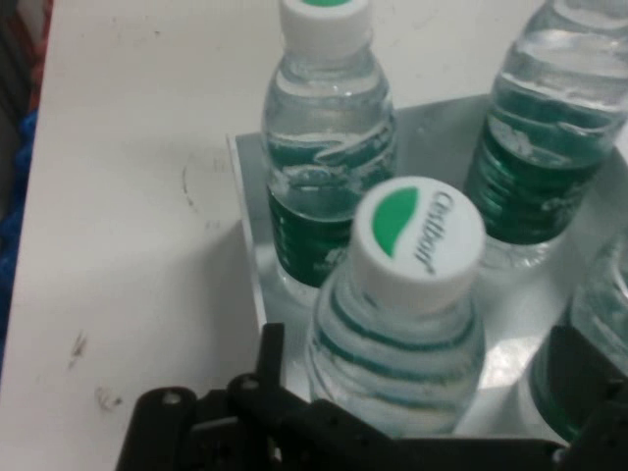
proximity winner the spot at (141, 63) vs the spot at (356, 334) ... spot at (356, 334)
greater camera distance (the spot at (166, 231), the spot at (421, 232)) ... spot at (166, 231)
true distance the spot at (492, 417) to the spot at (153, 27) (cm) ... 40.9
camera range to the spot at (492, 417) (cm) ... 30.8
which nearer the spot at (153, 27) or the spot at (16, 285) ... spot at (16, 285)
